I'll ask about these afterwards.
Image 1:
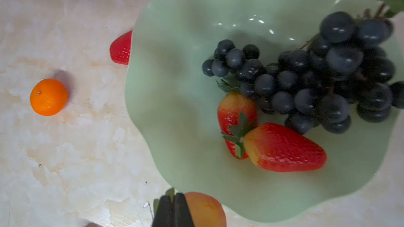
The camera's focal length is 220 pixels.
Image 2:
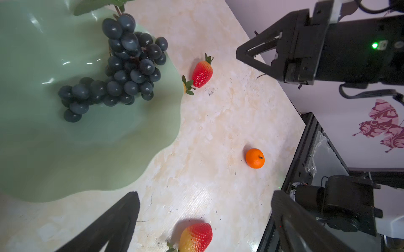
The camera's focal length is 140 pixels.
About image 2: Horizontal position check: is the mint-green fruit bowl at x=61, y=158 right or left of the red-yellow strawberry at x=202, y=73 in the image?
left

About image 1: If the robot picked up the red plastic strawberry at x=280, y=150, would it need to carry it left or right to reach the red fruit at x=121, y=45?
left

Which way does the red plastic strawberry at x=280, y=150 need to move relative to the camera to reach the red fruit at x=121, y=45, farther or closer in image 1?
farther

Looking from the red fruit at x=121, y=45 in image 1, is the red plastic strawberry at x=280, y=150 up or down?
down

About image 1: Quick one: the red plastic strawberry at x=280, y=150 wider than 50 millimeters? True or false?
False.

